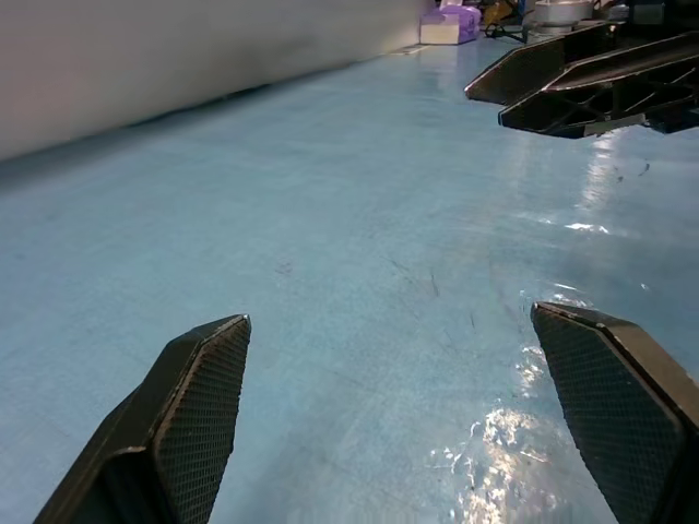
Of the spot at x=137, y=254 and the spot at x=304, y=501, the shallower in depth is the spot at x=304, y=501.
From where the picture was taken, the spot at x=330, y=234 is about 27.4 cm away.
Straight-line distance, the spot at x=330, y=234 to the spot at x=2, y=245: 22.1 cm.
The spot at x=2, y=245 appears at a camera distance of 28.5 cm.
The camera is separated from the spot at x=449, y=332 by 19.7 cm.
